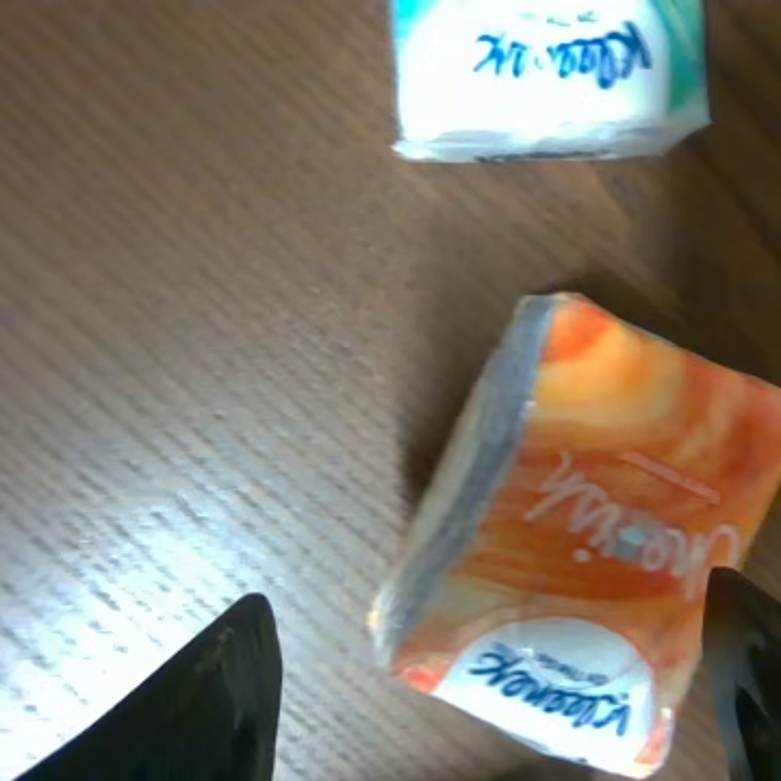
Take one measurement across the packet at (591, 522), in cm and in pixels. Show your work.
Actual size ~ 7.0 cm
Opposite edges: (498, 726), (673, 345)
Size in pixels = sqrt((673 - 498)**2 + (726 - 345)**2) = 419 px
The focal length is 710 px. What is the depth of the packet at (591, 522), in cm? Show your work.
Distance from the camera = focal length * actual size / size in pixels = 710 * 7.0 / 419 = 11.9 cm
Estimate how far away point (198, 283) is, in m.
0.137
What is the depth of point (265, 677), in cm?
9.4
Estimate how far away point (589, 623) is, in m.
0.114
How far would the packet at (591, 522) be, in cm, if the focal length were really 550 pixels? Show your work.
Distance from the camera = focal length * actual size / size in pixels = 550 * 7.0 / 419 = 9.2 cm
